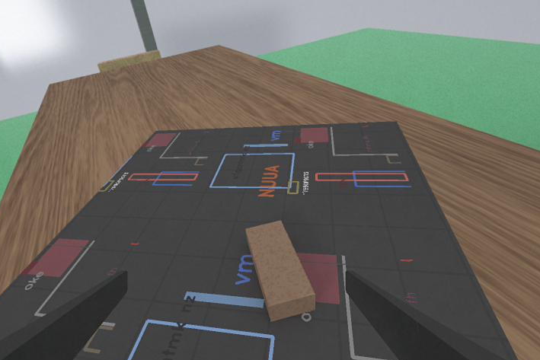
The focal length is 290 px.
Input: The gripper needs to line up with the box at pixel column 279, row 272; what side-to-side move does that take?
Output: Just about 3.4cm right.
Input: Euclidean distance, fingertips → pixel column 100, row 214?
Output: Estimated at 29.1cm.
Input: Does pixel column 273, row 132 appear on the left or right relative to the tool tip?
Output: Looks like right.
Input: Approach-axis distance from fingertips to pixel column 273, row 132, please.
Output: 35.3cm.
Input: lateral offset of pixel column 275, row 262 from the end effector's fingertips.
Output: Best guess: 3.2cm right.
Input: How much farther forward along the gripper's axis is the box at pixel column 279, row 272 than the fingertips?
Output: 9.2cm in the pointing direction.
